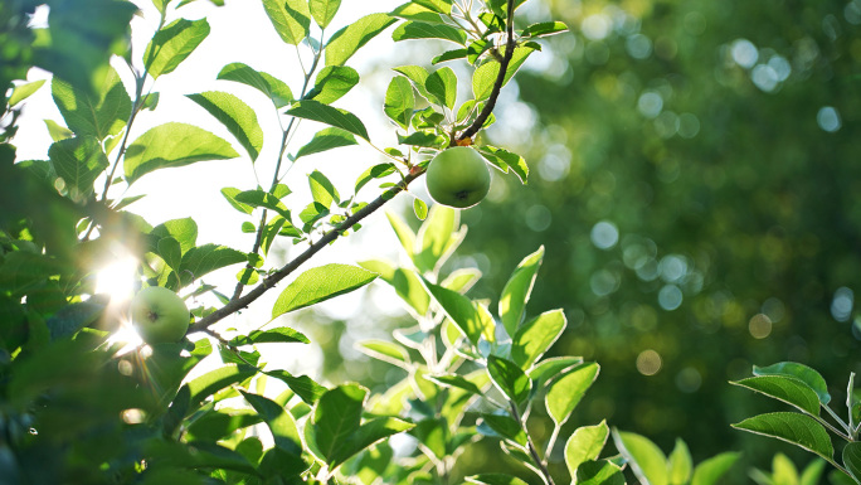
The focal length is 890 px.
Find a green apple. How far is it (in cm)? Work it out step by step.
Position in the image: (458, 178)
Edges: (426, 180), (489, 174)
Apparent size = sqrt((489 - 426)**2 + (180 - 174)**2) = 63 px
Actual size ~ 4.9 cm
Distance = focal length * actual size / apparent size = 890 * 4.9 / 63 = 69.2 cm
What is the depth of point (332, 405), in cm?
58.9
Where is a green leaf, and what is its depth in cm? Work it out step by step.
Position in the image: (173, 149)
Edges: (125, 158), (229, 144)
Apparent size = sqrt((229 - 125)**2 + (158 - 144)**2) = 105 px
Actual size ~ 8.1 cm
Distance = focal length * actual size / apparent size = 890 * 8.1 / 105 = 68.7 cm
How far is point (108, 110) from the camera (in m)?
0.66
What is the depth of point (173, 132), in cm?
67.8
